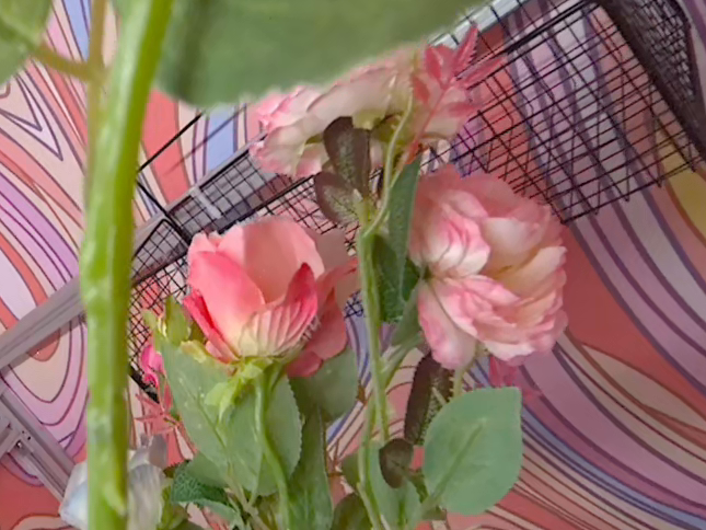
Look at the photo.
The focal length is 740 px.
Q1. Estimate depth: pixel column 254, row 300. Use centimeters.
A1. About 31.4 centimeters

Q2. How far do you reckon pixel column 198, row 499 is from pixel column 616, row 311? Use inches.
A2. About 14.6 inches

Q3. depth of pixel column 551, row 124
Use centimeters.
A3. About 57.9 centimeters

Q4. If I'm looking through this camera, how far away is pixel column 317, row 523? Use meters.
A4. About 0.347 meters

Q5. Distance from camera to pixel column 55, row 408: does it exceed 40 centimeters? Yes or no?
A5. Yes

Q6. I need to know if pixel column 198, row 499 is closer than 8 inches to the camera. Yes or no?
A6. No

